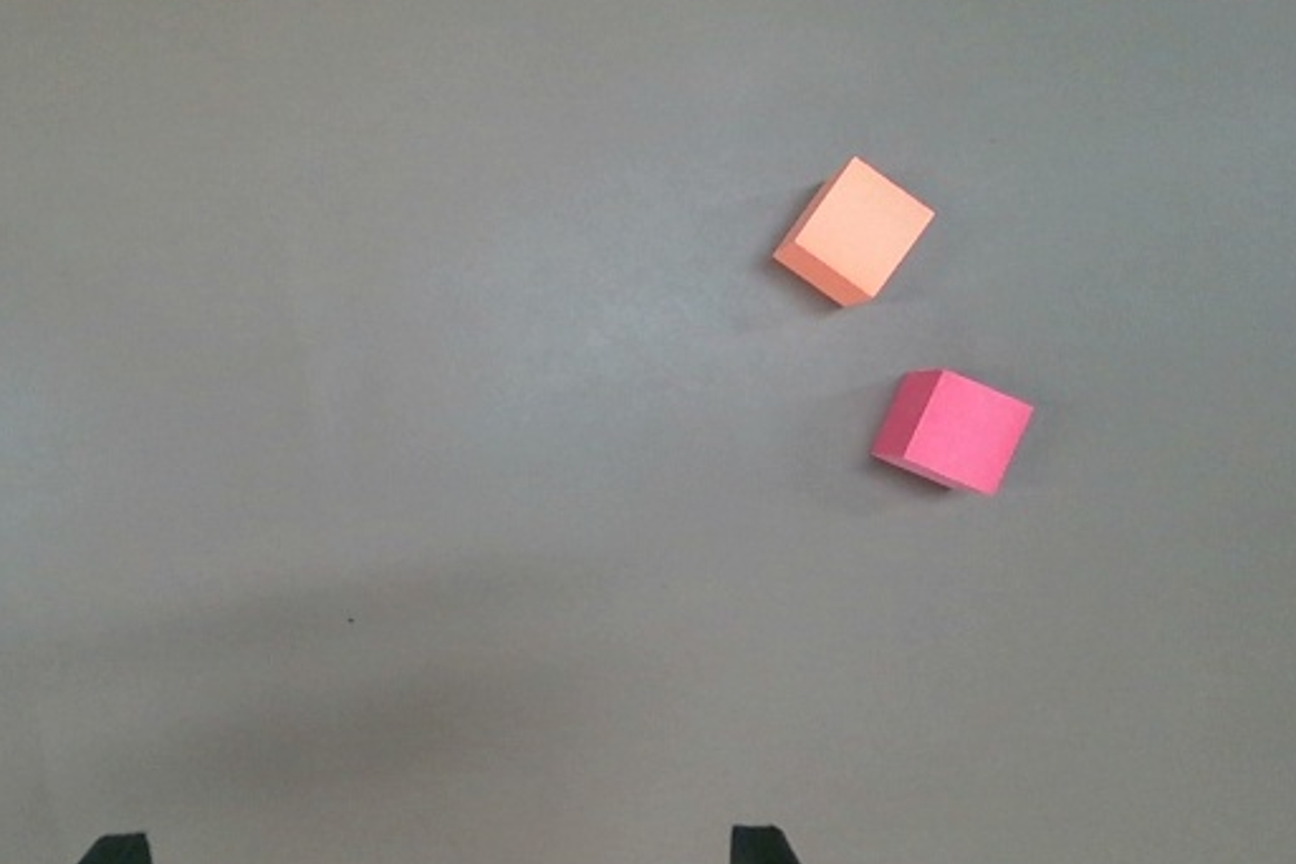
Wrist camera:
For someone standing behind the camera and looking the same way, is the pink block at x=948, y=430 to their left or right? right
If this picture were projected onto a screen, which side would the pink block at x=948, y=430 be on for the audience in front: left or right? right
